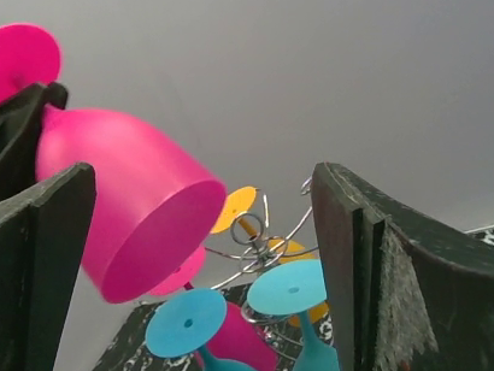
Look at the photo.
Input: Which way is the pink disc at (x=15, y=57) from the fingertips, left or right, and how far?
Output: 12.6 centimetres to the left.
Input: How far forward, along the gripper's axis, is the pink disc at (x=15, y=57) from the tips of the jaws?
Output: 14.1 centimetres.
